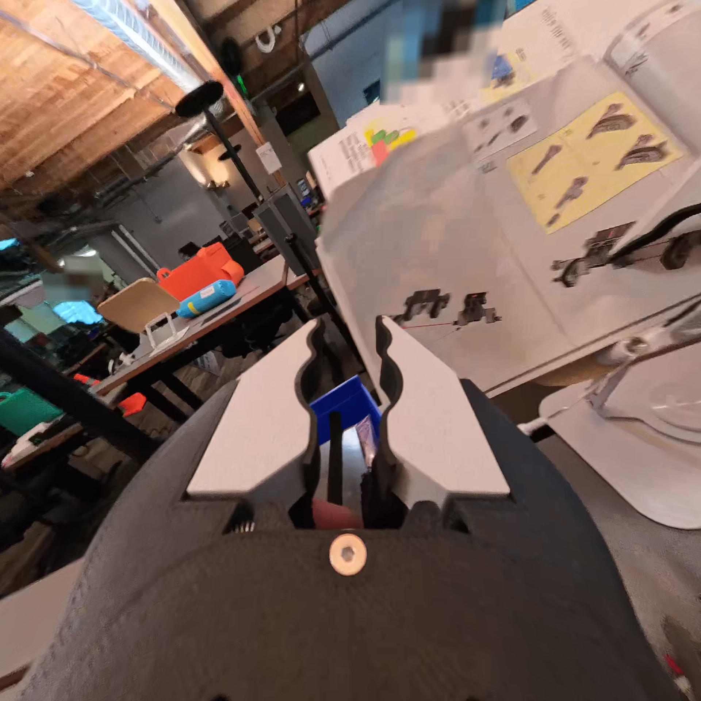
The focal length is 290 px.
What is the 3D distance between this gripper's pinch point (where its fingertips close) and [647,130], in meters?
0.235

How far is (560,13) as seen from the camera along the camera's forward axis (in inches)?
9.62

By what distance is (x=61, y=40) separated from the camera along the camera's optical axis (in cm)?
295.4

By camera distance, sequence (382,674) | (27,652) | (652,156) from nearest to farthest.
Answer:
1. (382,674)
2. (652,156)
3. (27,652)

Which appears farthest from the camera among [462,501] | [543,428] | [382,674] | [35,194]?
[35,194]

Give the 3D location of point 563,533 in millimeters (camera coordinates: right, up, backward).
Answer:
(40, -35, -55)

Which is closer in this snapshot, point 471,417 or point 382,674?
point 382,674

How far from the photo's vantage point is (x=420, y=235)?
252 mm

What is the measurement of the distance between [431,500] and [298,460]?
0.031 metres

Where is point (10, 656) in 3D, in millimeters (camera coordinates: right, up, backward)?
(-560, -504, -484)

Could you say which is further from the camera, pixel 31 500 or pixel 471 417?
pixel 31 500

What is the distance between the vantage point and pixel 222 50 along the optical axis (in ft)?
15.124

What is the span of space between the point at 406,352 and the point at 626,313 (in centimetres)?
17.9

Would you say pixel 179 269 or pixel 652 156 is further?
pixel 179 269

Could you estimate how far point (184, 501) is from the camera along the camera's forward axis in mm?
61

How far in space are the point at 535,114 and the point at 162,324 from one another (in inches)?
76.94

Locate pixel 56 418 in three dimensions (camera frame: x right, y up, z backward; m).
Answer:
(-2.131, -0.490, -2.129)

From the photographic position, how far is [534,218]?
0.219 m

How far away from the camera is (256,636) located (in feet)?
0.134

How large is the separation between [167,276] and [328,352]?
1.172 m

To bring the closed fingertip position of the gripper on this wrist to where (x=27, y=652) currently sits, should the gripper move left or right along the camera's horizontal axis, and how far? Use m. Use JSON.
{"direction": "left", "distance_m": 0.521}

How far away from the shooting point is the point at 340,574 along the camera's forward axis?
4.8 cm

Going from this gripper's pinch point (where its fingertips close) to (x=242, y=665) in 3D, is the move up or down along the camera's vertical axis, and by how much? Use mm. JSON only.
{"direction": "down", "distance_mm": 57}

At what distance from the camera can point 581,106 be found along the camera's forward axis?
208 mm

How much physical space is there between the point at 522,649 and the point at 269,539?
40 millimetres

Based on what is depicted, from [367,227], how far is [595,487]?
33.5 centimetres

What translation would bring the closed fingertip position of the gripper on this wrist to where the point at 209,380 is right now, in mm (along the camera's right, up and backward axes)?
(-1531, -345, -3031)
